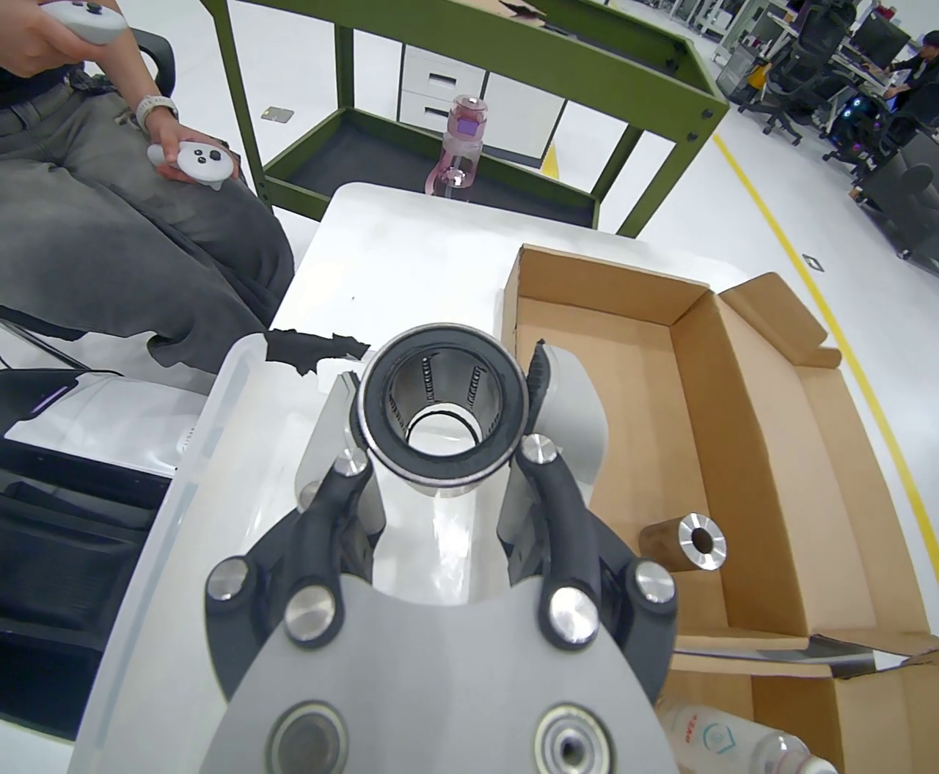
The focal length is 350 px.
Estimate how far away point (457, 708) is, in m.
0.047
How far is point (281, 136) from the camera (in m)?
1.520
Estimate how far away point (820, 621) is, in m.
0.214
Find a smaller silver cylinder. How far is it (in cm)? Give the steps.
Location: (683, 544)
Edge pixels: (639, 544), (725, 541)
Apparent size = sqrt((725 - 639)^2 + (544 - 541)^2) = 86 px
Real size: about 6.2 cm
Depth = focal length * real size / apparent size = 350 * 6.2 / 86 = 25.2 cm
